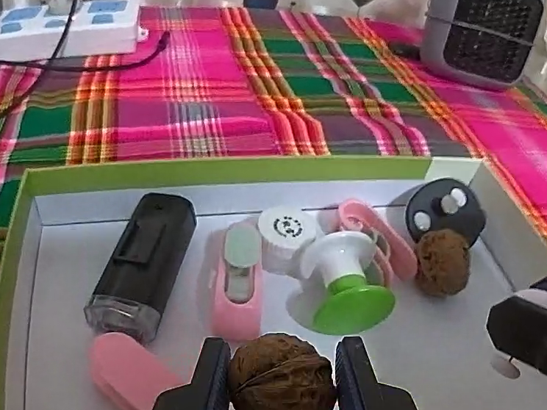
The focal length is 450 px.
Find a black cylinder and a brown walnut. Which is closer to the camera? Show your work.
Black cylinder: at (142, 266), depth ≈ 16.6 cm
Brown walnut: at (280, 391), depth ≈ 10.1 cm
Compare the depths: 10.1 < 16.6
Closer to the camera: brown walnut
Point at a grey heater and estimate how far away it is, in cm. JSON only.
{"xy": [489, 19], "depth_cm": 35.0}
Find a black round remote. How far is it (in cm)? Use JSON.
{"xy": [443, 210], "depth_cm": 22.2}
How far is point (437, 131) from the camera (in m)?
0.32
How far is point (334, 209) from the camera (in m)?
0.23
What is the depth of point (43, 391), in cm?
14.4
